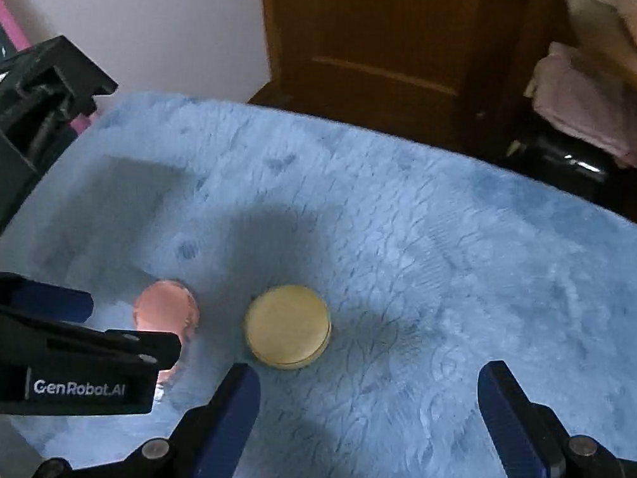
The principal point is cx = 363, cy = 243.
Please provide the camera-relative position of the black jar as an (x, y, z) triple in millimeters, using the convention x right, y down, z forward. (423, -231, 770)
